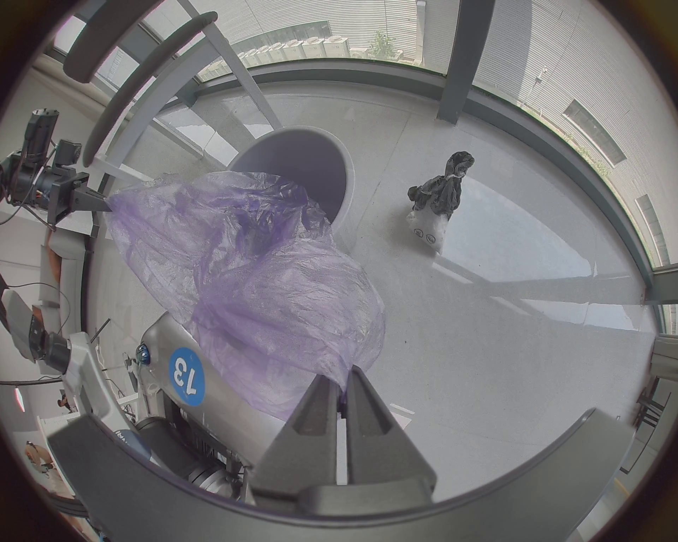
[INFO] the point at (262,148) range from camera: 25.5 cm
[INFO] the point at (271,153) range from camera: 27.1 cm
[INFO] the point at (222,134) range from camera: 58.3 cm
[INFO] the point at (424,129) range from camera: 41.1 cm
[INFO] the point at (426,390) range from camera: 37.0 cm
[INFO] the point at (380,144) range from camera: 43.6 cm
